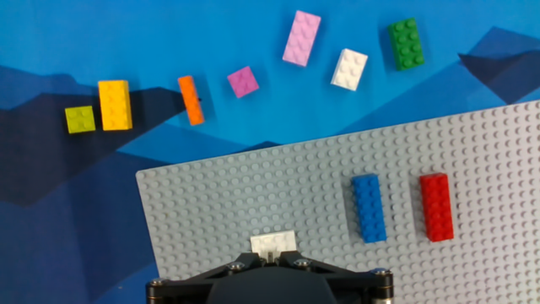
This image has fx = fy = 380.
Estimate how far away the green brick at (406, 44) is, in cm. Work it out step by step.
True span: about 3.1 cm
Edges: (401, 21), (411, 67)
Apparent span = sqrt((411 - 401)^2 + (67 - 21)^2) = 47 px
Depth = focal length * true span / apparent span = 380 * 3.1 / 47 = 25.1 cm
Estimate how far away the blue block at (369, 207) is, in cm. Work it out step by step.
True span: about 4.7 cm
Edges: (364, 176), (375, 241)
Apparent span = sqrt((375 - 364)^2 + (241 - 176)^2) = 66 px
Depth = focal length * true span / apparent span = 380 * 4.7 / 66 = 27.1 cm
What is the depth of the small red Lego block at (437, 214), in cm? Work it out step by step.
True span: about 4.8 cm
Edges: (433, 173), (441, 240)
Apparent span = sqrt((441 - 433)^2 + (240 - 173)^2) = 67 px
Depth = focal length * true span / apparent span = 380 * 4.8 / 67 = 27.2 cm
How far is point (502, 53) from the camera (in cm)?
26.9
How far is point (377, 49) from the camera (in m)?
0.266
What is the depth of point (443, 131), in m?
0.274
